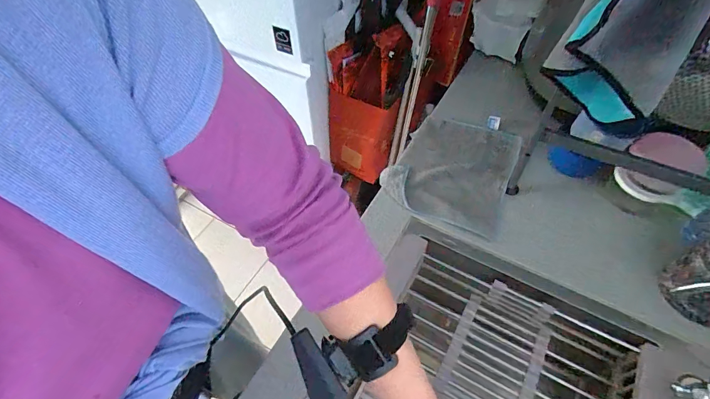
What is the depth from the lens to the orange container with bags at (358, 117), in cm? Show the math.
Edge pixels: (374, 35), (373, 183)
Real span parallel to the image plane ≈ 37.4 cm
Span in pixels = √((374 − 373)² + (183 − 35)²) = 148 px
Focal length ≈ 380 px
Depth = focal length × real span ÷ span in pixels = 380 × 37.4 ÷ 148 = 96.0 cm
